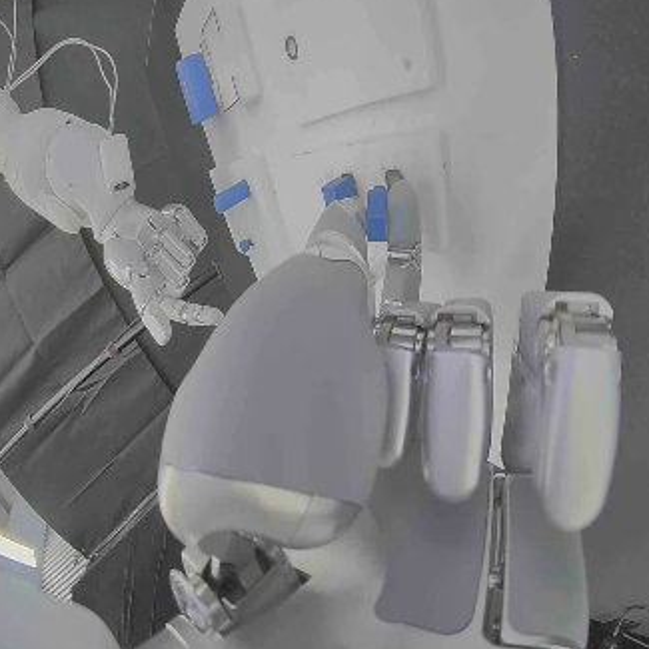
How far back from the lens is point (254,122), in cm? 21.5 centimetres
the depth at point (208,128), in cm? 30.2 centimetres
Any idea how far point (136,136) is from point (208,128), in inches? 30.1 inches
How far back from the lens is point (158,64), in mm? 382 millimetres
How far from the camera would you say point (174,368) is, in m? 1.040 metres
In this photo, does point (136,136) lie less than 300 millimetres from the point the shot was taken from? no
